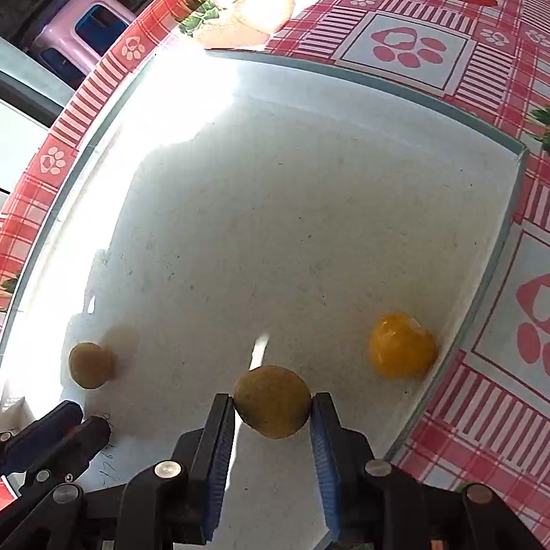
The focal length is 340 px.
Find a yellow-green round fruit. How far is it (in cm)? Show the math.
Location: (271, 397)
Edges: (240, 377), (305, 422)
Apparent size = √((305 − 240)² + (422 − 377)²) = 79 px
Real size ≈ 2.7 cm
Depth = focal length × real size / apparent size = 340 × 2.7 / 79 = 11.6 cm
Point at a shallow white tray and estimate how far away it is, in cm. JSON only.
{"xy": [243, 203], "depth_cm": 16.0}
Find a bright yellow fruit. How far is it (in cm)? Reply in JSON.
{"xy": [400, 346], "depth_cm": 11.2}
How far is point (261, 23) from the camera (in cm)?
18.1
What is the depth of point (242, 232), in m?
0.158
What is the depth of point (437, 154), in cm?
13.0
